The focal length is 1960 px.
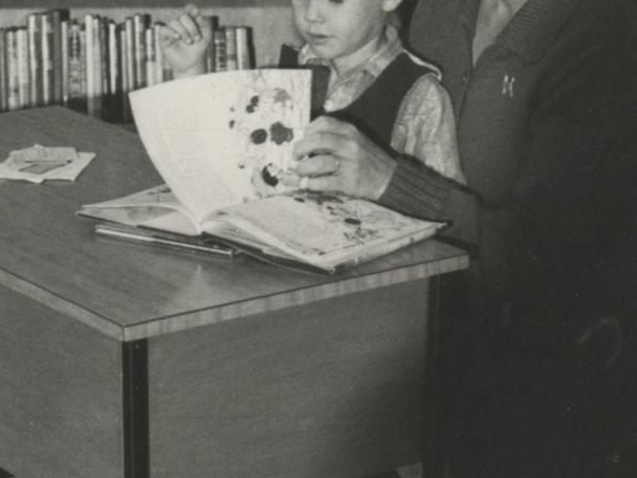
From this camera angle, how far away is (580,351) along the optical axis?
2376 mm

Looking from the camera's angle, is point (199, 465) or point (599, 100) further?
point (599, 100)

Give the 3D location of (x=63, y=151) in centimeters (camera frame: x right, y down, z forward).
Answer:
(-32, -11, 246)

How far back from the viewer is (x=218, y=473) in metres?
2.00

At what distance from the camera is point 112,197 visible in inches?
90.6

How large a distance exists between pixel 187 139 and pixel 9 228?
0.77ft

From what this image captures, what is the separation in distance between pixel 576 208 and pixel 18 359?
27.7 inches

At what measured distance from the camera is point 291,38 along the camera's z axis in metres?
4.82

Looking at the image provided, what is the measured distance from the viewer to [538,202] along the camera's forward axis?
7.73 ft

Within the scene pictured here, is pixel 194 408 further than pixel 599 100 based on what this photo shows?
No

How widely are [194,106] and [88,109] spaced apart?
2.67 meters

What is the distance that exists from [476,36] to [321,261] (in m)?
0.79

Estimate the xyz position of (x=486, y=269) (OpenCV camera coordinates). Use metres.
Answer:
(0.20, 0.04, 2.34)

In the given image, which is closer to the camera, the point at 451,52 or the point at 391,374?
the point at 391,374

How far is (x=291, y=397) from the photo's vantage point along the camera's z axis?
6.68 ft

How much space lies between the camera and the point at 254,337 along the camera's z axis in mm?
1993

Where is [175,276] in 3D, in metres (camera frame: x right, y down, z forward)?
(-0.15, 0.04, 1.99)

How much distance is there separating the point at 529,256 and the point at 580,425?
0.22m

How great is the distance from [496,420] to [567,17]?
51cm

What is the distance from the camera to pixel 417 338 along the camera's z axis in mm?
2105

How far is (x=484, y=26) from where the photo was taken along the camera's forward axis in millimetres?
2645
